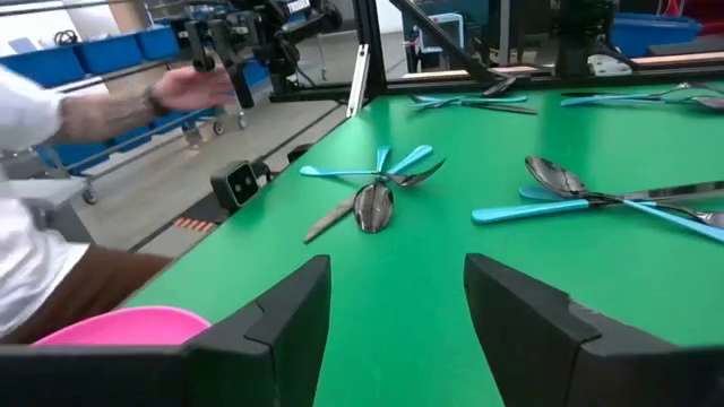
### tool tip to the light blue handle at <705, 230>, distance please
Give it in millimeters.
About 302 millimeters.

### How far does the hand have to reach forward to get level with the spoon at <559, 180>, in millimeters?
The spoon at <559, 180>: 237 millimeters.

### How far should you strafe to line up with the spoon at <559, 180>, in millimeters?
It's 175 millimeters to the right.

